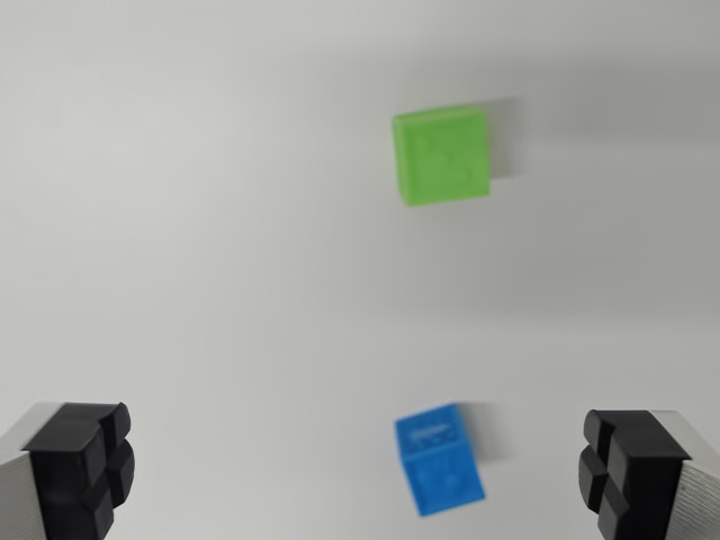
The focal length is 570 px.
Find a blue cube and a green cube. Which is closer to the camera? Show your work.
Blue cube: at (439, 459), depth ≈ 42.2 cm
Green cube: at (442, 154), depth ≈ 36.1 cm
Depths: 36.1 < 42.2
Closer: green cube
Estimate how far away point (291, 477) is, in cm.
48.4
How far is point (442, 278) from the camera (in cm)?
43.6
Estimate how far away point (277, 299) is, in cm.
43.7
